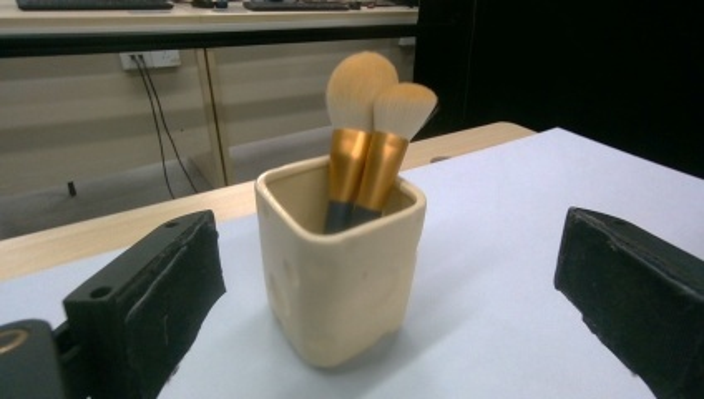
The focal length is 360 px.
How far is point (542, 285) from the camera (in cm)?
30.5
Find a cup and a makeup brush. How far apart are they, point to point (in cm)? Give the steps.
Cup: at (337, 276), depth ≈ 18.3 cm
Makeup brush: at (407, 103), depth ≈ 20.1 cm
Gap across the image ≈ 10.0 cm
Depth gap = 20.1 − 18.3 = 1.8 cm
Distance = √(gap across the image² + depth gap²) = √(10.0² + 1.8²) = 10.2 cm
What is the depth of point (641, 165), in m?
0.52
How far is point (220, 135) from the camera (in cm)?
142.7
